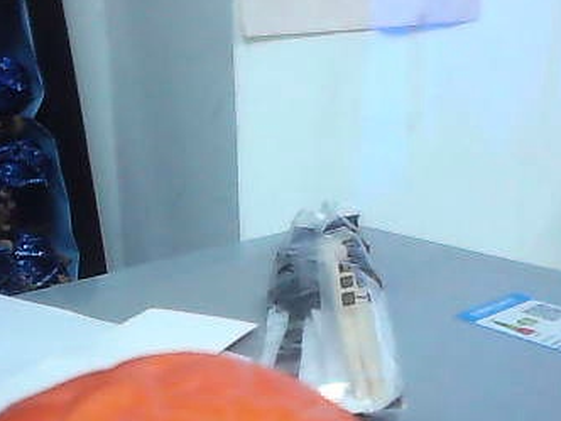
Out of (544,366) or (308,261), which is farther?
(308,261)

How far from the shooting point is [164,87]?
25.16 inches

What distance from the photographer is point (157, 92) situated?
2.133 ft

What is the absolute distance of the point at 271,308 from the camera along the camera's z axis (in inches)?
12.62

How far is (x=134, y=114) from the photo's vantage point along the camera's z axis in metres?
0.686

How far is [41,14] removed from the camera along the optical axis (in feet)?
1.769

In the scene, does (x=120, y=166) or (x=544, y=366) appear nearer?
(x=544, y=366)

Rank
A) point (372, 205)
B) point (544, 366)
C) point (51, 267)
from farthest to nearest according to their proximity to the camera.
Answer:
1. point (372, 205)
2. point (51, 267)
3. point (544, 366)

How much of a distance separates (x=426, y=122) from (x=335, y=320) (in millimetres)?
453

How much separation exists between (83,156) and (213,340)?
0.916 feet

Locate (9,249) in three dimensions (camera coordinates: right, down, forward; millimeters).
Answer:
(-183, 26, 507)

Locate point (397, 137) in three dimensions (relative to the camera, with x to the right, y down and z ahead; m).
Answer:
(0.105, -0.065, 0.694)

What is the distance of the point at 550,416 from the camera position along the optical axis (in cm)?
24.3

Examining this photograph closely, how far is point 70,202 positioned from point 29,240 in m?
0.041

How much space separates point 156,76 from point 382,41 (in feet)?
0.635

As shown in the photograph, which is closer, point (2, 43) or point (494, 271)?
point (494, 271)

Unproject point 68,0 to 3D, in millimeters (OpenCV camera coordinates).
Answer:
(-184, -182, 666)

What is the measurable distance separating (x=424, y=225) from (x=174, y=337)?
48.2cm

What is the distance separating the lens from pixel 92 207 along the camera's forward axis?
53.7 centimetres

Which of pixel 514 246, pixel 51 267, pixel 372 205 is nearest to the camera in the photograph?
pixel 51 267

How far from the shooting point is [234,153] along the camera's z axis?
0.582 meters

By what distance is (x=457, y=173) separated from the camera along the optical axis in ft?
2.501

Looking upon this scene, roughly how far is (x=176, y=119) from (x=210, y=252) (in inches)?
9.36
